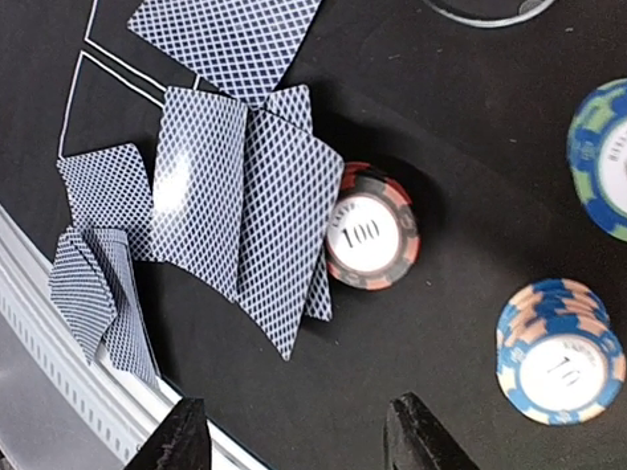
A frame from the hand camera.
wrist view, fingers at the grey-blue-backed playing card at 202,127, up or down? -> Up, toward the grey-blue-backed playing card at 202,127.
How should I move, left or right, to get my gripper in line with the grey-blue-backed playing card at 202,127? -> I'm going with left.
Along the gripper's axis, how far is the grey-blue-backed playing card at 202,127 ahead of the jaws? -> Looks like 117 mm.
